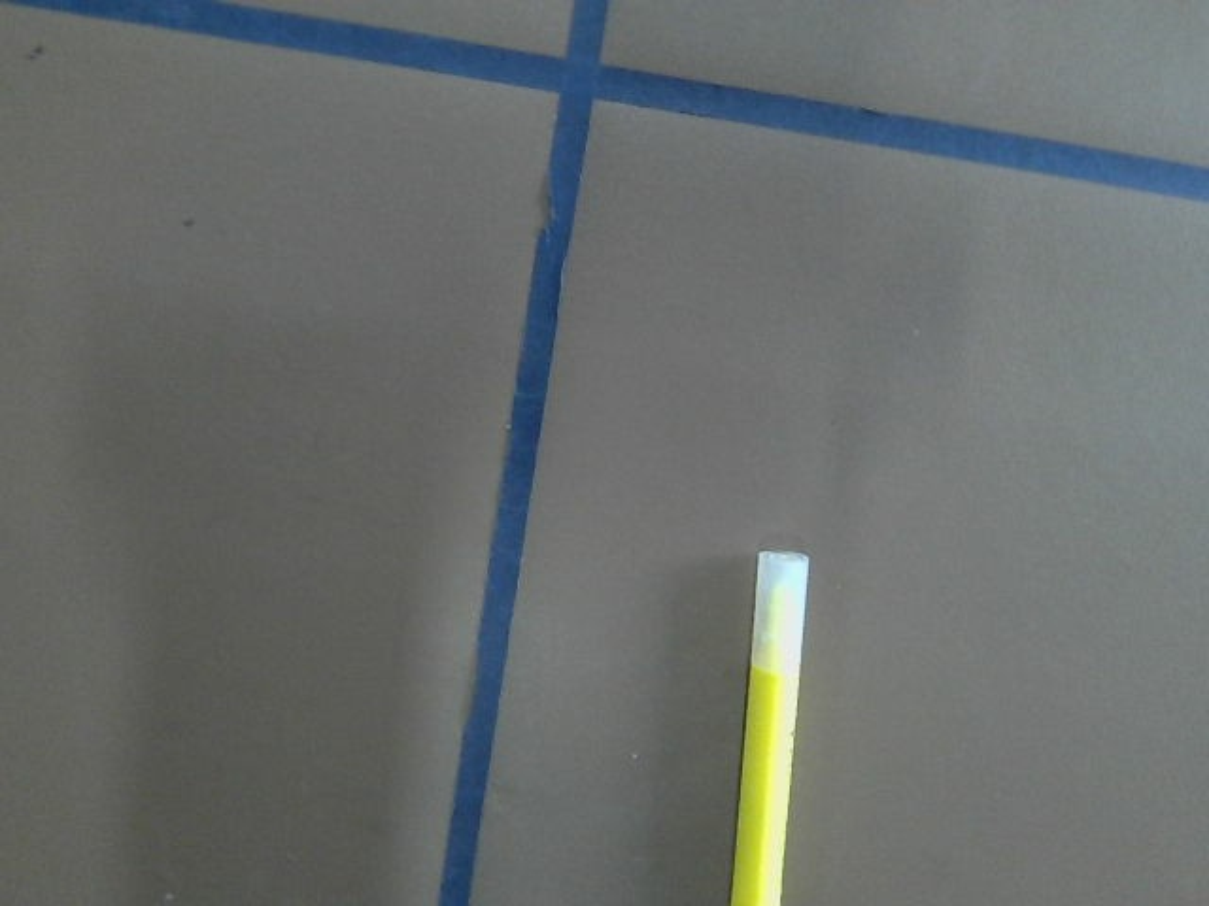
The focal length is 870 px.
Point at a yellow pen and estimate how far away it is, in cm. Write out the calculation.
Position in the image: (783, 570)
Opposite edges: (745, 727), (793, 731)
Size in pixels = sqrt((793 - 745)^2 + (731 - 727)^2) = 48 px
True size ≈ 1.5 cm
Depth = focal length * true size / size in pixels = 870 * 1.5 / 48 = 27.2 cm
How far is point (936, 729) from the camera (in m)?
0.29
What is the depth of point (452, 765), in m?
0.29
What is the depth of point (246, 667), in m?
0.28
